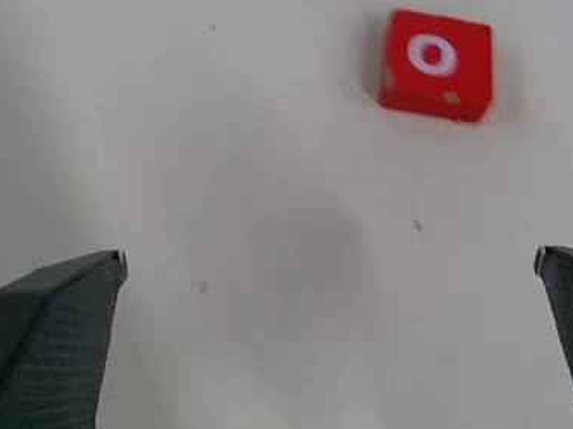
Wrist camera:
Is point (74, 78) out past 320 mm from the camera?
no

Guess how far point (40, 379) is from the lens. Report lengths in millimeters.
approximately 71 mm

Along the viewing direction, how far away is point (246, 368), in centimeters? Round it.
approximately 14 cm

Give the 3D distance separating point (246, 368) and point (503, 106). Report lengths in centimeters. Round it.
approximately 11 cm

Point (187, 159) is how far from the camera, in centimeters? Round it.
approximately 17 cm

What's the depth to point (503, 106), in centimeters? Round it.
approximately 18 cm

